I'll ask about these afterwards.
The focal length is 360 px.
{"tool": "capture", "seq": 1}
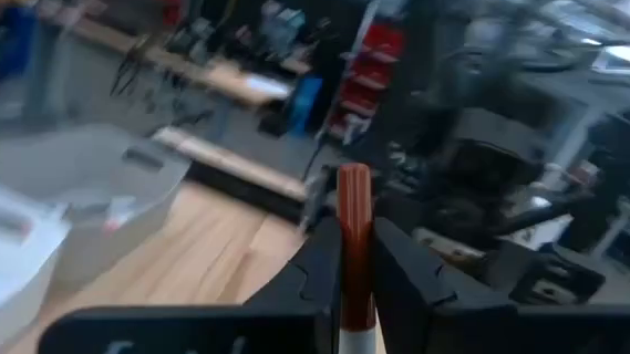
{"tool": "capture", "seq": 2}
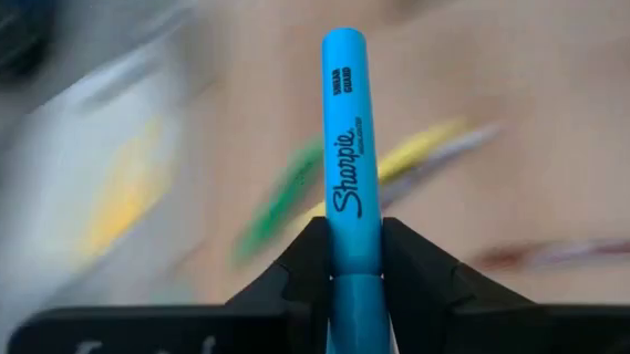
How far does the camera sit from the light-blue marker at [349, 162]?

10.3cm.

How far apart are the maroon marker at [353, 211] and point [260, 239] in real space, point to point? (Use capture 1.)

43.8cm.

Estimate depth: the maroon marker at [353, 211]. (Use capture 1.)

10.2cm.

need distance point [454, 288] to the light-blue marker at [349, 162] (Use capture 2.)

4.9cm.

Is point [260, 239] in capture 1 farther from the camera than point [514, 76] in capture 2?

Yes.

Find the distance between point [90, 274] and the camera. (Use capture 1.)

35.0cm.

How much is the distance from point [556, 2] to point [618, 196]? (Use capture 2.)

16.7cm.

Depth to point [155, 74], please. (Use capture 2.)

45.0cm.

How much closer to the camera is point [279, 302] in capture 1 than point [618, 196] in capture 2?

15.6cm.

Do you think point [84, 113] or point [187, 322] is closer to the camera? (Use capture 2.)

Point [187, 322].

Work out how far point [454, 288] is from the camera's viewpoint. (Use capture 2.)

6.3cm.

